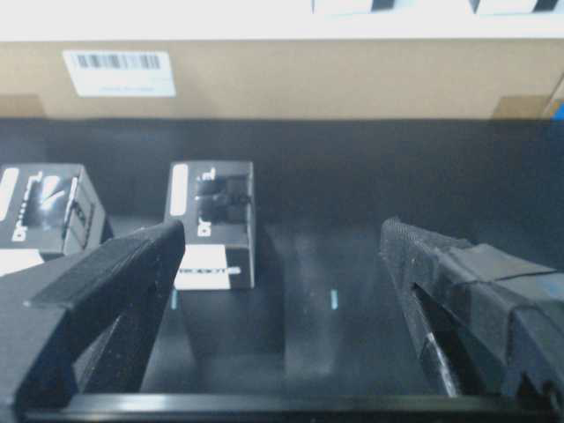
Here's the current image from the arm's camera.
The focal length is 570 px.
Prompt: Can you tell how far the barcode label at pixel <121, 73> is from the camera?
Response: 39.1 centimeters

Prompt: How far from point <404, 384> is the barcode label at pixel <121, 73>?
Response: 27.2 centimeters

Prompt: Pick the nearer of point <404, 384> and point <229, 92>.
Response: Point <404, 384>

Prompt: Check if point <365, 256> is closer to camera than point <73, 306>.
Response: No

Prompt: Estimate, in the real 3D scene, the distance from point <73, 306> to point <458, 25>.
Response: 31.2 centimeters

